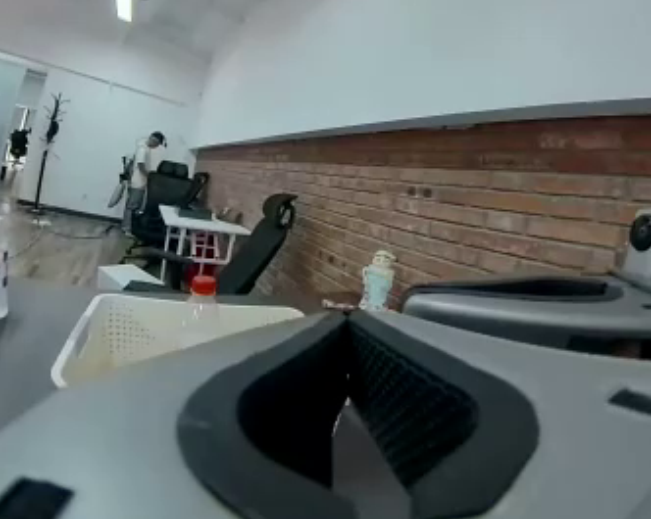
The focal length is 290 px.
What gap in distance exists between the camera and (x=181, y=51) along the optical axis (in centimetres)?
387.0

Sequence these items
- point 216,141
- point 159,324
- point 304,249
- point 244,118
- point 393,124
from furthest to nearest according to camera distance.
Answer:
point 216,141, point 244,118, point 304,249, point 393,124, point 159,324

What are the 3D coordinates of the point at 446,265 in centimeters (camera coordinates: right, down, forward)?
(38.1, 3.1, 92.4)

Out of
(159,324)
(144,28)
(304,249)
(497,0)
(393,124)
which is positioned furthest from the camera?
(144,28)

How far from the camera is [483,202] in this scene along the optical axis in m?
0.812

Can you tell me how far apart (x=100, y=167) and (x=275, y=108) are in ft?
12.659

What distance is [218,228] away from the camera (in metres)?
2.114

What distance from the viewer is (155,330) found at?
0.502 m

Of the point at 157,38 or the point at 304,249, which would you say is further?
the point at 157,38

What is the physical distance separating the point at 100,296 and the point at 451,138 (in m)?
1.020

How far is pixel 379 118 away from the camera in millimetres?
973

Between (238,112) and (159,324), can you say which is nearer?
(159,324)

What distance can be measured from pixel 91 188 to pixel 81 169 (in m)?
0.338

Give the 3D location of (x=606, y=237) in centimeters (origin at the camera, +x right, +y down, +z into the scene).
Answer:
(66.0, -0.3, 54.8)

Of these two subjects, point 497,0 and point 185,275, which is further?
point 185,275

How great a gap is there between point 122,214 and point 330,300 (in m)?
4.611

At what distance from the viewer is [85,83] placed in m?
3.275

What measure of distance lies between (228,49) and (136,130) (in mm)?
2053

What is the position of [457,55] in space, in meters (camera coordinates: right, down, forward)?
(0.408, -0.593, 0.695)

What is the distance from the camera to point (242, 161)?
255.4 centimetres

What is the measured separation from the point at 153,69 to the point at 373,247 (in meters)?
4.922

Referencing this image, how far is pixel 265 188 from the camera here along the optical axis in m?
2.067

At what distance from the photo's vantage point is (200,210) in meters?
2.297
